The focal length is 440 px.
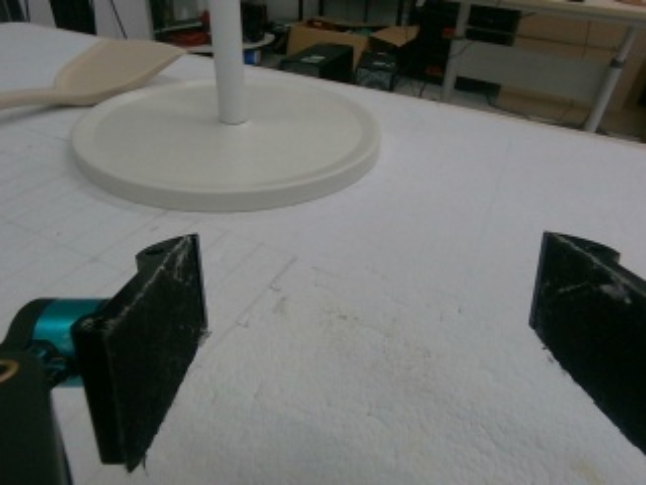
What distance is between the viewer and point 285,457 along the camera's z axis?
0.423ft

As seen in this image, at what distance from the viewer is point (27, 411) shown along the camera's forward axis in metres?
0.049

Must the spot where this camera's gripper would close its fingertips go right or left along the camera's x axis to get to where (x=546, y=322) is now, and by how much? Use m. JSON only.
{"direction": "right", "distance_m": 0.040}

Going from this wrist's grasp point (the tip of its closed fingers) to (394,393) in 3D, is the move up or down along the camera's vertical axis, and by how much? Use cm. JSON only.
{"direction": "down", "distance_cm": 4.5}

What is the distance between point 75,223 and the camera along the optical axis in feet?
0.719

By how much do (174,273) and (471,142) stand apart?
0.295m

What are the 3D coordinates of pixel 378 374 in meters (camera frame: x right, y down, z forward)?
(0.020, 0.047, 0.155)

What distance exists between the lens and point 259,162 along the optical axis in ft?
0.850

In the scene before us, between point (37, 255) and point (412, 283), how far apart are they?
169 mm

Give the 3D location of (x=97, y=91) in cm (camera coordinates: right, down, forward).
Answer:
(-17.9, -12.0, 34.7)

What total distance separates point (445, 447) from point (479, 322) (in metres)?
0.060

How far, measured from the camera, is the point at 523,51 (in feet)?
5.588

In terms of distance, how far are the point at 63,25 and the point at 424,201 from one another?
1.429 meters

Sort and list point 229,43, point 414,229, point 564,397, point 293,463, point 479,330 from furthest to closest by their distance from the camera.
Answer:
point 229,43, point 414,229, point 479,330, point 564,397, point 293,463

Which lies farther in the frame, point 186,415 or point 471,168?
point 471,168

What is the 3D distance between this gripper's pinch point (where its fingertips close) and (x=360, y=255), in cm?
9.8

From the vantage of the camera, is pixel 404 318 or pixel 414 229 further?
pixel 414 229

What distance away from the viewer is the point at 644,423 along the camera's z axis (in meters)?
0.068

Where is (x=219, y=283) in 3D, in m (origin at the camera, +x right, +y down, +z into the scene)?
(-0.045, 0.018, 0.188)

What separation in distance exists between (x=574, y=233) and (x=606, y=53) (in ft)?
6.729

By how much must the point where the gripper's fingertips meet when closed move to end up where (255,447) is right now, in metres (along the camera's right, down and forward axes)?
(-0.029, 0.055, 0.018)

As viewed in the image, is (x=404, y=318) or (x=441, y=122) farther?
(x=441, y=122)

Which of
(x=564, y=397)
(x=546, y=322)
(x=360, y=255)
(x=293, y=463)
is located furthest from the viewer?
(x=360, y=255)

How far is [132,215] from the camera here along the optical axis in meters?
0.227

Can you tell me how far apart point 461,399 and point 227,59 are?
0.241 m

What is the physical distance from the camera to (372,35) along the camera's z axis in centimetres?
237.9

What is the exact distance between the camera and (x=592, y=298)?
0.262 feet
